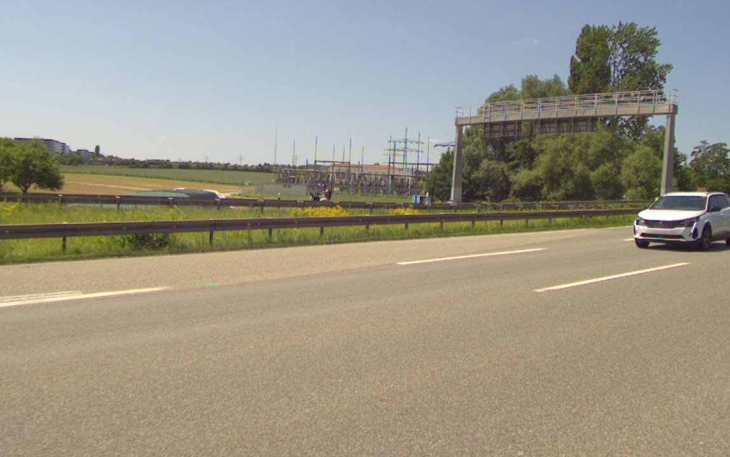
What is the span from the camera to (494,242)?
20.1 metres

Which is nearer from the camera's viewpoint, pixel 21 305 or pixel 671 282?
pixel 21 305

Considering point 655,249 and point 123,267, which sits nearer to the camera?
point 123,267

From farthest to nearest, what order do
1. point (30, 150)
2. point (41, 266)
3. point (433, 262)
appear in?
point (30, 150), point (433, 262), point (41, 266)

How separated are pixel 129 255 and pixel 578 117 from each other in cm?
4242

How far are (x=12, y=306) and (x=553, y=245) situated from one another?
1554 cm

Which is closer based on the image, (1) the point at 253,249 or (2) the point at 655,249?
(1) the point at 253,249

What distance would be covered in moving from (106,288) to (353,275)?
4445 millimetres

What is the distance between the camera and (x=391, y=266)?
13.3 meters

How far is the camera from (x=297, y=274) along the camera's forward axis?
1167 cm

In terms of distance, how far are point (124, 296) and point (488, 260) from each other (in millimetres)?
8678

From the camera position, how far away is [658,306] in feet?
29.5

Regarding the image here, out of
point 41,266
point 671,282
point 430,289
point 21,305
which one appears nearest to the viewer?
point 21,305

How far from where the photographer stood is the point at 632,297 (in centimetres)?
971

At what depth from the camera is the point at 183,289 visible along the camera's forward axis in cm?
961

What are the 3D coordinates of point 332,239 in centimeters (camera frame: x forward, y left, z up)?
(1905, 100, -33)

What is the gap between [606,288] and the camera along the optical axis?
35.0ft

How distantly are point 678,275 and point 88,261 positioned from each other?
11.8m

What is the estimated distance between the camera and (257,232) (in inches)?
842

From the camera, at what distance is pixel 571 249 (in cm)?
1839

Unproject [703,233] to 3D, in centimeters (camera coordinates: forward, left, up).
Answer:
(1853, -922, -11)

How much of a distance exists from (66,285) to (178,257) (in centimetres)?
437

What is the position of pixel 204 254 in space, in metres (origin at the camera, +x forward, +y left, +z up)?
(15.16, 3.92, -0.62)
